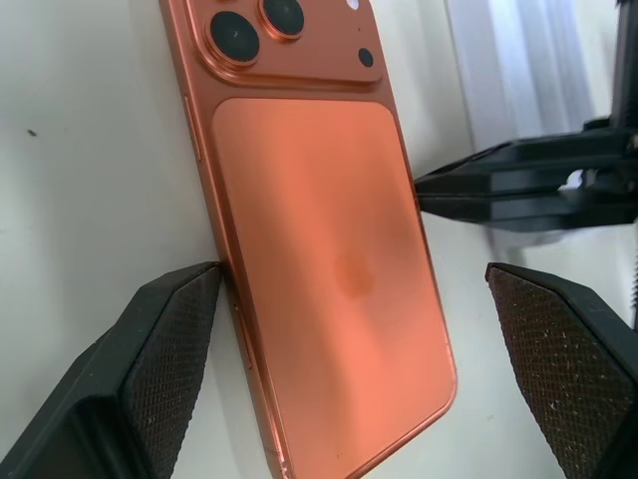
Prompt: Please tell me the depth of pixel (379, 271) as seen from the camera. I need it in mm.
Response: That's 117 mm.

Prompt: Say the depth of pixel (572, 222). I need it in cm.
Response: Somewhere near 13.8 cm.

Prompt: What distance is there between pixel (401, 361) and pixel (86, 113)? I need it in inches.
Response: Just about 4.1 in.

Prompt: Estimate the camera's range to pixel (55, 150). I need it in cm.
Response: 8.6 cm from the camera.

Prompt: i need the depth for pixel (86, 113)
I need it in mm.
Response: It's about 90 mm away.

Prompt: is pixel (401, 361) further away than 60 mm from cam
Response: Yep.

